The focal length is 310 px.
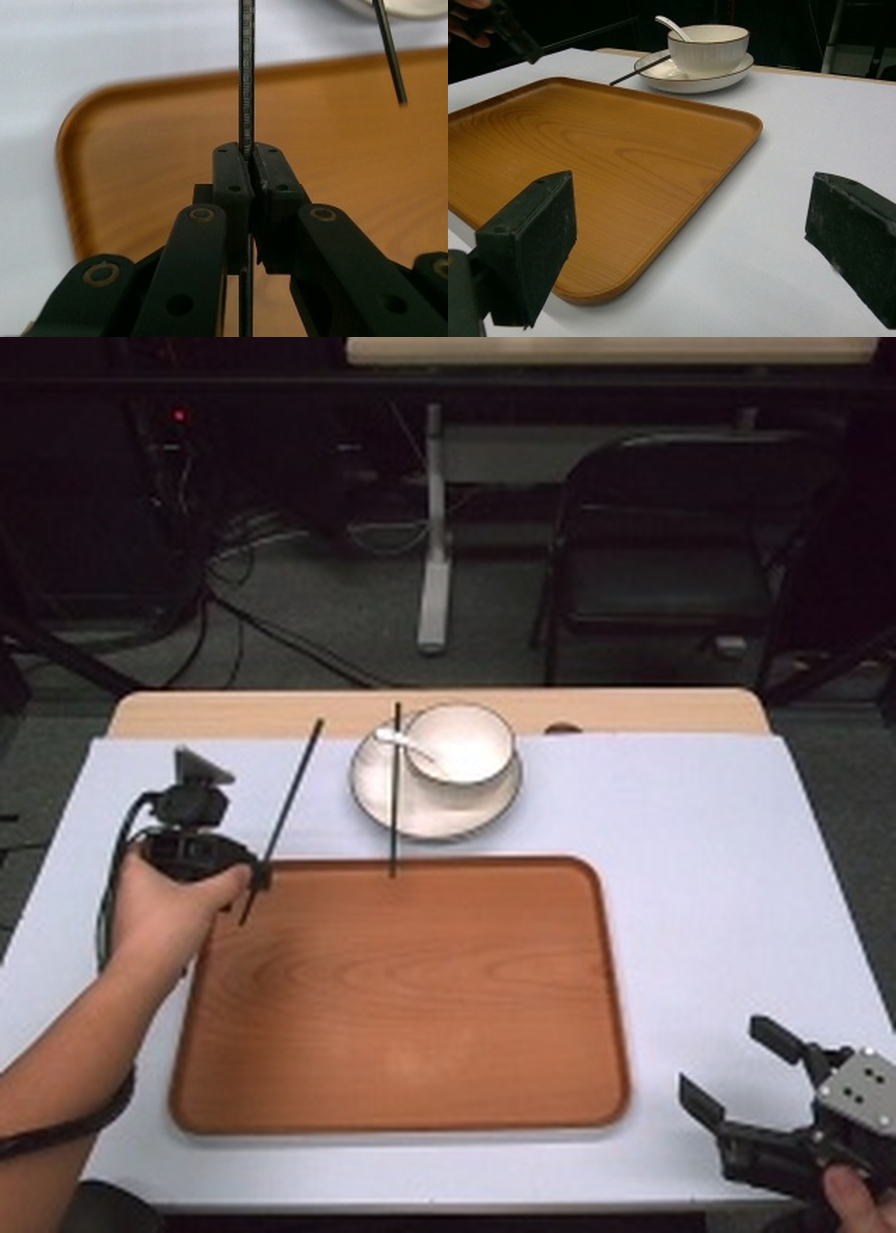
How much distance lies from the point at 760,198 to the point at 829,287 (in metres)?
0.084

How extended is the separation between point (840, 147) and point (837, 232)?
0.814 feet

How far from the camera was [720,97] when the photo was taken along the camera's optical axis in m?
0.429

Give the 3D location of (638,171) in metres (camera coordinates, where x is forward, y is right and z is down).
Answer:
(0.282, -0.031, 0.003)

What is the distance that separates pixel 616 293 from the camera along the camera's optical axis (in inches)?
6.88

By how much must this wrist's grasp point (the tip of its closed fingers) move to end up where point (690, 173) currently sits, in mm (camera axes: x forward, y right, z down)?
(165, 11, -2)

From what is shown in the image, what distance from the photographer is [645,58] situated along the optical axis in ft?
1.658

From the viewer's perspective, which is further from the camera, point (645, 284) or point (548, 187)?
point (645, 284)

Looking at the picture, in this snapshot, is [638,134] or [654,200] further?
[638,134]

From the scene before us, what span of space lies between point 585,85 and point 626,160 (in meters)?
0.231

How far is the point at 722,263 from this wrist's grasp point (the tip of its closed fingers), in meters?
0.103

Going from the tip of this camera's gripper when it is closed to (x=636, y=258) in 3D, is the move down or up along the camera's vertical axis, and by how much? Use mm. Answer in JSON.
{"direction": "down", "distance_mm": 53}

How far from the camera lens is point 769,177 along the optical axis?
0.885 ft

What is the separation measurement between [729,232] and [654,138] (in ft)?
0.496

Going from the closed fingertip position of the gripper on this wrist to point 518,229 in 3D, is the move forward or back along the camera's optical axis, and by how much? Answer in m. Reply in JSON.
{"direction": "back", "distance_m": 0.049}

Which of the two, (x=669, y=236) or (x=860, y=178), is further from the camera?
(x=860, y=178)

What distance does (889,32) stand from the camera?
3.955ft

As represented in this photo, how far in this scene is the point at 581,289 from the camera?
0.184m

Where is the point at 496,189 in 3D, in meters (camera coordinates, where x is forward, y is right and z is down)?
(0.273, -0.161, 0.019)

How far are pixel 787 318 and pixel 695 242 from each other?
0.072 meters

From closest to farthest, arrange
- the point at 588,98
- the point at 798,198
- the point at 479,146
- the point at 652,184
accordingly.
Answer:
the point at 798,198
the point at 652,184
the point at 479,146
the point at 588,98

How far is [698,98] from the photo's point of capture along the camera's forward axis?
16.83 inches

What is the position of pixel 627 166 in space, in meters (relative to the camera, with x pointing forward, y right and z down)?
(0.291, -0.042, -0.002)

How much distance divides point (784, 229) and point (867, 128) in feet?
0.637

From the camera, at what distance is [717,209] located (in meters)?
0.238

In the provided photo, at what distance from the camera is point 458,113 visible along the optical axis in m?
0.409

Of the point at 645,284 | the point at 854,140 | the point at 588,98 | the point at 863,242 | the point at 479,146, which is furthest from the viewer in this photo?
the point at 588,98
